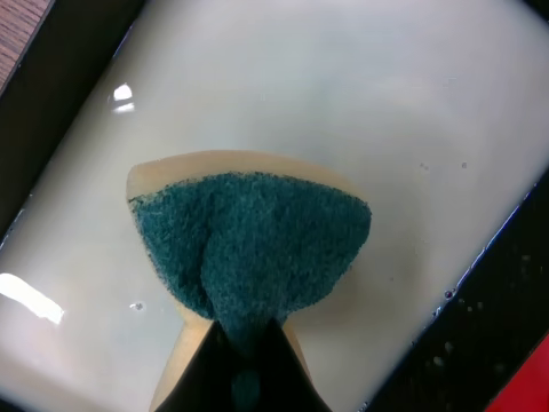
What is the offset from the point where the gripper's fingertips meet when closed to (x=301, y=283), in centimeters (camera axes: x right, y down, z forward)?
(1.5, -1.4, 0.1)

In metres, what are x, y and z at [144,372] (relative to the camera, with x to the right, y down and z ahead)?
(-0.057, 0.073, 0.158)

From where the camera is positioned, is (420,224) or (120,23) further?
(420,224)

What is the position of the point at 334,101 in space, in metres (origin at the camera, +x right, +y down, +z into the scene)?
(0.024, -0.042, 0.150)

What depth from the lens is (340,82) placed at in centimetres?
14.9

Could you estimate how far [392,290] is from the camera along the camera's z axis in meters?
0.166

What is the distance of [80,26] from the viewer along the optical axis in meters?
0.110

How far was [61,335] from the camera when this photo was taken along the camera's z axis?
15.0 centimetres

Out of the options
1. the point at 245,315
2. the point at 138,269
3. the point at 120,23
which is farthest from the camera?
the point at 138,269

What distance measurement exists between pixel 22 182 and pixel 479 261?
189 millimetres

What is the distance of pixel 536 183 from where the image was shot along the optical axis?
0.543 ft

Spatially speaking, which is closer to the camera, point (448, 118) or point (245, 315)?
point (245, 315)

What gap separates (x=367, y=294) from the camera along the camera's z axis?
0.165 m

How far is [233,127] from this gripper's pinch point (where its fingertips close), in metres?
0.084

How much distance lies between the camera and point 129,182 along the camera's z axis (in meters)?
0.142

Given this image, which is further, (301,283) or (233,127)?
(233,127)

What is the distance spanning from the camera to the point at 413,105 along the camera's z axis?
0.154m

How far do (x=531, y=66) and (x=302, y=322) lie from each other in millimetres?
142

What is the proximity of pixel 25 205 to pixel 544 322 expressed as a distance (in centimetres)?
19.8

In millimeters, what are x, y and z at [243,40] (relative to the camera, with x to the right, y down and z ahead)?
(-12, -64, 142)

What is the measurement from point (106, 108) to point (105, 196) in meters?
0.034

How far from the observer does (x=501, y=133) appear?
0.527ft

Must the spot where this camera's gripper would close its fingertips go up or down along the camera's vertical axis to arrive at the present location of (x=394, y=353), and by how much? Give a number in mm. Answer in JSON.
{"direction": "down", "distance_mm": 32}

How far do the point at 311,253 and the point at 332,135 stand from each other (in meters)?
0.070

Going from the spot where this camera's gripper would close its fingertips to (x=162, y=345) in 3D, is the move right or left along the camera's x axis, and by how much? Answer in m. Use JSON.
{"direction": "left", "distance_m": 0.040}

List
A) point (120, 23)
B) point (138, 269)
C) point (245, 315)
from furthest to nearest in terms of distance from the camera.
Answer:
point (138, 269) → point (120, 23) → point (245, 315)

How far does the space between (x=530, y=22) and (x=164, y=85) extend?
0.485 ft
